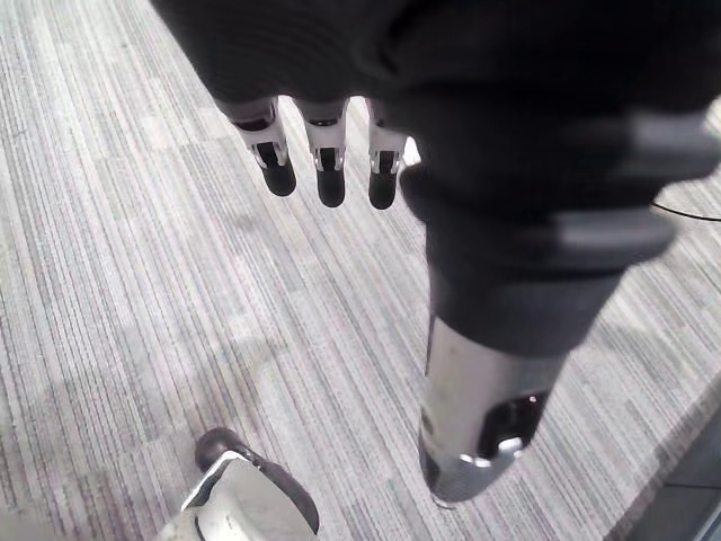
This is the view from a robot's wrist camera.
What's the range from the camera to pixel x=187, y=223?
About 57.9 cm.
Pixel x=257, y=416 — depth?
About 48.4 cm.
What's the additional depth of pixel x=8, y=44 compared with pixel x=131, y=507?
About 22.0 cm.
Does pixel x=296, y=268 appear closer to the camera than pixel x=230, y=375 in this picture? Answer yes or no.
No.
